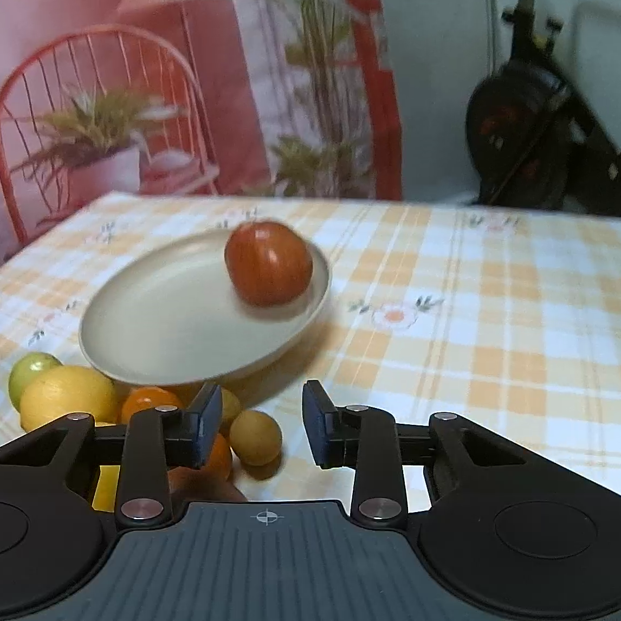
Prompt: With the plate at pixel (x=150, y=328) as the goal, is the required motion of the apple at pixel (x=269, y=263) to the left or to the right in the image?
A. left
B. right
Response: A.

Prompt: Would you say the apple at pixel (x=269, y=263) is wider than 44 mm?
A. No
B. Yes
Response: B.

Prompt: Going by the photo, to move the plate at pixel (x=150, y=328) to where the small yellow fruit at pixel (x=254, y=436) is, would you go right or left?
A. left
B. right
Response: B.

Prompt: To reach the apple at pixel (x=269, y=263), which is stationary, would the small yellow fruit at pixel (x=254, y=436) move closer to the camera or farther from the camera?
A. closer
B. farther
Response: B.

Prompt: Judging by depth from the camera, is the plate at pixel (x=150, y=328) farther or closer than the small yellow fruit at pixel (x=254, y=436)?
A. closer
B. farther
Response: B.

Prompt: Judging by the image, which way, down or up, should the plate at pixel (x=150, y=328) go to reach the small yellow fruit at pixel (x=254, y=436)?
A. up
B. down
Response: B.

